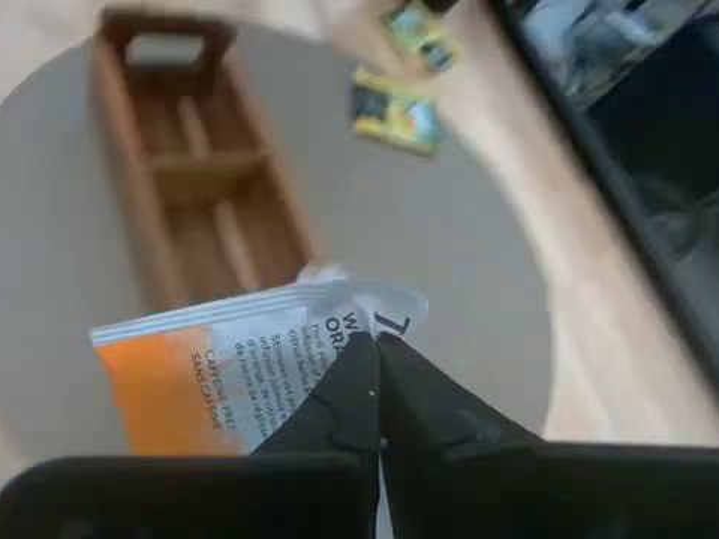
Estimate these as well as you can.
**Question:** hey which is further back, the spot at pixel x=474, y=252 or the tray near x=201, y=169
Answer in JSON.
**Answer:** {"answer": "spot at pixel x=474, y=252"}

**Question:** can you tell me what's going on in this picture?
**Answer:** a dark gripper is at a printed packet above a round grey mat, with a wooden divided box and a couple of small yellow packets behind it.

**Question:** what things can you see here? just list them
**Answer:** a sachet, gripper fingers, a wooden box, a round grey mat, small yellow packets, a dark-edged bin or tray

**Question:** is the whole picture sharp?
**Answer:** no, the background is quite blurry while the text up close is fairly readable.

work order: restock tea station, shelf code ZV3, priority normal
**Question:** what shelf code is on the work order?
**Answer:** ZV3

